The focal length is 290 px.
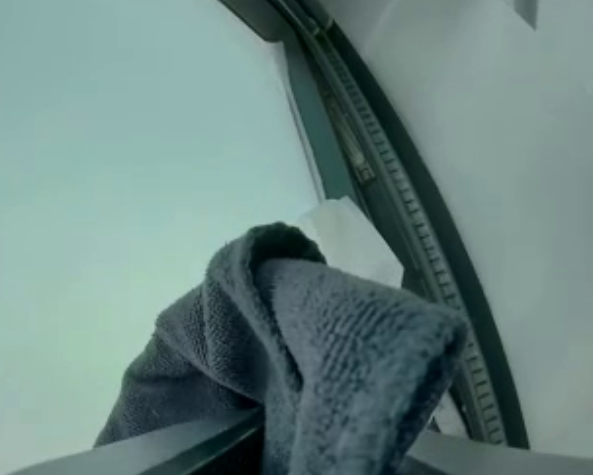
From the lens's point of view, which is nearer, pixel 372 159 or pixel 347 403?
pixel 347 403

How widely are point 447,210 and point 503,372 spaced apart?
0.219 metres

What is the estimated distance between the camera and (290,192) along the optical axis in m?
0.356

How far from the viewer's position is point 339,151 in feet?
1.338

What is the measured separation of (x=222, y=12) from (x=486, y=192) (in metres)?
0.476

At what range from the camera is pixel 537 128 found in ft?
1.063

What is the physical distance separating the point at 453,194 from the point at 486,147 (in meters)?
0.080

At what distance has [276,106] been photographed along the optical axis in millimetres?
433

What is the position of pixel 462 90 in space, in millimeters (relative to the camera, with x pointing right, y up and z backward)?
(240, 216, -380)

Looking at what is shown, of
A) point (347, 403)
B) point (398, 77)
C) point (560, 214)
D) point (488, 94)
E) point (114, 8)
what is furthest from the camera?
point (398, 77)

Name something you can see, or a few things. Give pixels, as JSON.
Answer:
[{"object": "cloth", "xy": [325, 352]}]

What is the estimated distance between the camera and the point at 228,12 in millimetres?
427

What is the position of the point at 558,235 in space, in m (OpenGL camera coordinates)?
(0.322, 0.009, -0.298)

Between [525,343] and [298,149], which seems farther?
[298,149]

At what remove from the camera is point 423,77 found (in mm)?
412

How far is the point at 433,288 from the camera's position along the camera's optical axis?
324 mm

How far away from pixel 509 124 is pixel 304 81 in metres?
0.309

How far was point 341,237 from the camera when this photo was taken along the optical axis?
34.5 cm
